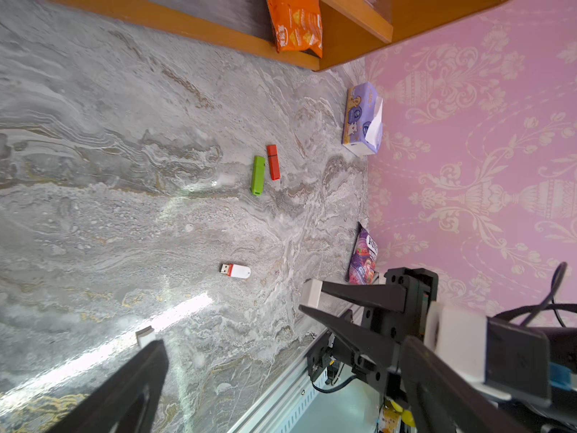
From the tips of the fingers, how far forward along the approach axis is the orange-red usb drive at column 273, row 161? The orange-red usb drive at column 273, row 161 is 33.9 centimeters ahead.
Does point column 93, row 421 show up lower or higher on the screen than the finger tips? In the image, point column 93, row 421 appears lower than the finger tips.
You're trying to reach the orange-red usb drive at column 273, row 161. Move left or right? My answer: left.
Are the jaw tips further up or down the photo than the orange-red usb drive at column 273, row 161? In the photo, the jaw tips appear further down.
